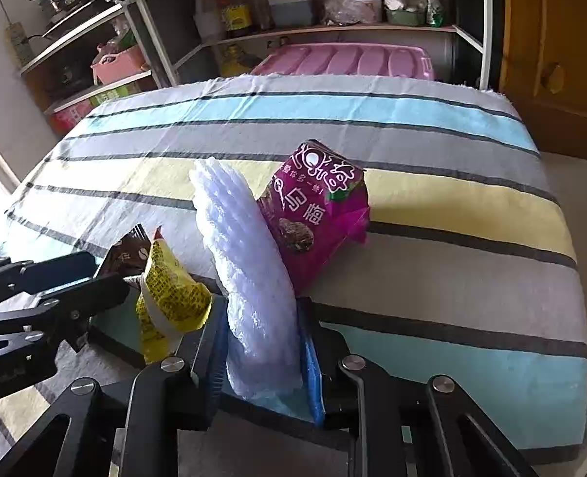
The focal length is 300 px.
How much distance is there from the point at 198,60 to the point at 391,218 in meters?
1.152

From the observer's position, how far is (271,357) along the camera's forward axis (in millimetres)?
100

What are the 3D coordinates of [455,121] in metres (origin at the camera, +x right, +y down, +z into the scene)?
(0.133, -0.092, 0.203)

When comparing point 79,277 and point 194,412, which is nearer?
point 194,412

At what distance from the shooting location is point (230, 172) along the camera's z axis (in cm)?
13.9

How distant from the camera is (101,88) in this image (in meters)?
0.841

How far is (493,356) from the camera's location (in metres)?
0.101

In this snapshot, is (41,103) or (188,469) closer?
(188,469)

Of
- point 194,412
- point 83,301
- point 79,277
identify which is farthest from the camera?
point 79,277

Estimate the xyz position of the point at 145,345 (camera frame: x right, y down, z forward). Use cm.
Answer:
(-6.9, 5.2, 12.4)

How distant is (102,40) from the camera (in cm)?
77.6

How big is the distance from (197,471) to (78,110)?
1.402 m

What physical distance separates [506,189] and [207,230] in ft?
0.584

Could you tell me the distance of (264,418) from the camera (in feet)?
0.344

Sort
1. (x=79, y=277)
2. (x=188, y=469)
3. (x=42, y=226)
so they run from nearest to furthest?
(x=188, y=469)
(x=79, y=277)
(x=42, y=226)

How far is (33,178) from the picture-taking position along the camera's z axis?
0.287m

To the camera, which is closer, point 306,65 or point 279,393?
point 279,393

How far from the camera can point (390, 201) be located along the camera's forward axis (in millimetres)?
163

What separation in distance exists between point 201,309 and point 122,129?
0.946ft

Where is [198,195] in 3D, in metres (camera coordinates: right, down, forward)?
(-0.043, -0.020, 0.132)

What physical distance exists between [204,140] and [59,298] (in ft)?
0.580

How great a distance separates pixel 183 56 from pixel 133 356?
106.2 cm

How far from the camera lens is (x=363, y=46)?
0.842 meters
